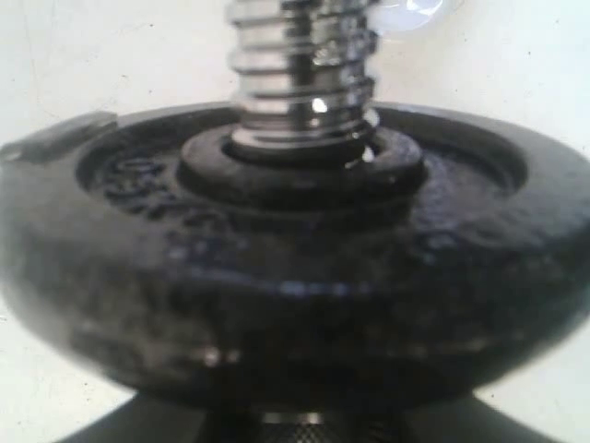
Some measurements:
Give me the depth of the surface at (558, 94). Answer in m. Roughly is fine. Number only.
0.21
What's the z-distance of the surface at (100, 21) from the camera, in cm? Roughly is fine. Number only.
18
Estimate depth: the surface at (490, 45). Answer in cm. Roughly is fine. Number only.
21
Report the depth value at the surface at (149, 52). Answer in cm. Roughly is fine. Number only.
18
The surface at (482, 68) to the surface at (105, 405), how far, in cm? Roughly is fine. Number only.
21
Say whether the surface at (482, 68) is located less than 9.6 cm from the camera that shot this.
No
